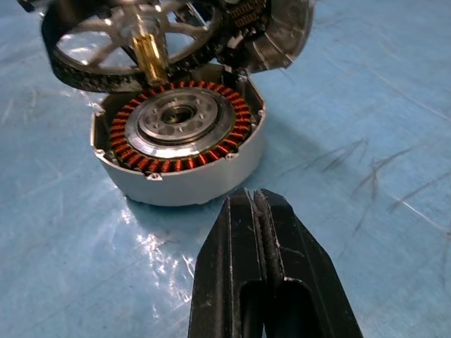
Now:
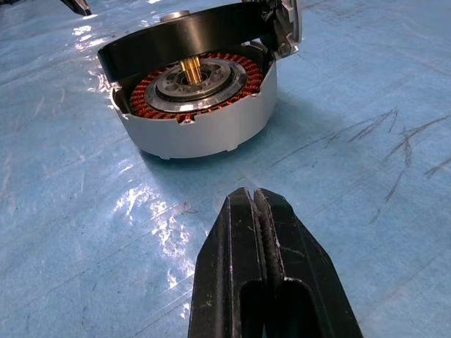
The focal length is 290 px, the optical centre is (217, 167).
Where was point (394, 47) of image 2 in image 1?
[368, 67]
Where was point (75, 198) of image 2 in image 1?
[54, 223]
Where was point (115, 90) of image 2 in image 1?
[96, 114]
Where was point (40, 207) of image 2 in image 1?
[18, 232]
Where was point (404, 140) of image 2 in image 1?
[372, 173]
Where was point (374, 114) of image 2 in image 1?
[346, 142]
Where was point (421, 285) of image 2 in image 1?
[378, 321]
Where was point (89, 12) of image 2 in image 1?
moved
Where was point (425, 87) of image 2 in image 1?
[393, 115]
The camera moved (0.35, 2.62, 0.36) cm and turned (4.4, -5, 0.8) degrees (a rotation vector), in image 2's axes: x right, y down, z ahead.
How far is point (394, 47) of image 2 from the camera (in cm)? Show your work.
Same point in image 1: (368, 67)
Lens distortion: small
With the camera's turn undone = (368, 67) rotated by (-4.4, 5, -0.8) degrees = (396, 85)
Parallax in y = 85 − 47 = 38 px
Pixels from centre = 85 − 167 = -82 px
Depth = (focal length × move down − pixels from centre × move ahead) ÷ parallax = (290 × 2.62 − (-82) × 0.36) ÷ 38 = (759.8 − (-29.52)) ÷ 38 = 789.32 ÷ 38 = 20.8 cm
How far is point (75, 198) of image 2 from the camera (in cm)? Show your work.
Same point in image 1: (54, 223)
Lens distortion: small
With the camera's turn undone = (54, 223) rotated by (-4.4, 5, -0.8) degrees = (84, 246)
Parallax in y = 246 − 198 = 48 px
Pixels from centre = 246 − 167 = 79 px
Depth = (focal length × move down − pixels from centre × move ahead) ÷ parallax = (290 × 2.62 − 79 × 0.36) ÷ 48 = (759.8 − 28.44) ÷ 48 = 731.36 ÷ 48 = 15.2 cm
